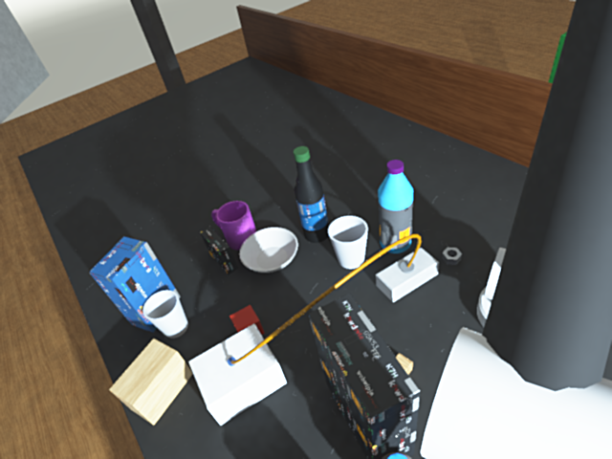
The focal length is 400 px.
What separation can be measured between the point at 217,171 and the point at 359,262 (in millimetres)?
571

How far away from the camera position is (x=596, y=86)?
24.6cm

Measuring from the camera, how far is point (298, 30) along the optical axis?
4.762 ft

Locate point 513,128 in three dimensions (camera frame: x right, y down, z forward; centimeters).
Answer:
(50.3, -24.5, 97.9)

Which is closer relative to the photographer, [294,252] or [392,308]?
[392,308]

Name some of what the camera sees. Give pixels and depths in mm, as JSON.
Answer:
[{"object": "mug", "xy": [237, 228], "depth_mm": 902}, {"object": "nut", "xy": [451, 252], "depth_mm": 836}, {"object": "cup", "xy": [163, 307], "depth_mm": 804}, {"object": "bowl", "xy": [269, 250], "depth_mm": 929}]

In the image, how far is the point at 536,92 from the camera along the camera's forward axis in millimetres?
886

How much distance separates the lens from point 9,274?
7.735ft

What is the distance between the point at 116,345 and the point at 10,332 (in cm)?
168.3

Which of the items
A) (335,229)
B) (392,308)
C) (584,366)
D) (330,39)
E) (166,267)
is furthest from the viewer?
(330,39)

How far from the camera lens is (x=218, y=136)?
1357 millimetres

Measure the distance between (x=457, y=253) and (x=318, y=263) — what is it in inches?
11.33

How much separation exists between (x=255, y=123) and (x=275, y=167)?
0.289 metres

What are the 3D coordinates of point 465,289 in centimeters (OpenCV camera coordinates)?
(30.7, 11.5, 77.7)

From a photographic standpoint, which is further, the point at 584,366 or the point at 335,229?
the point at 335,229

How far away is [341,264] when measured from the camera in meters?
0.861

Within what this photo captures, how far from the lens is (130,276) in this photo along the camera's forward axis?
0.735 metres

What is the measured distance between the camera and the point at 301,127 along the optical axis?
131.2 cm
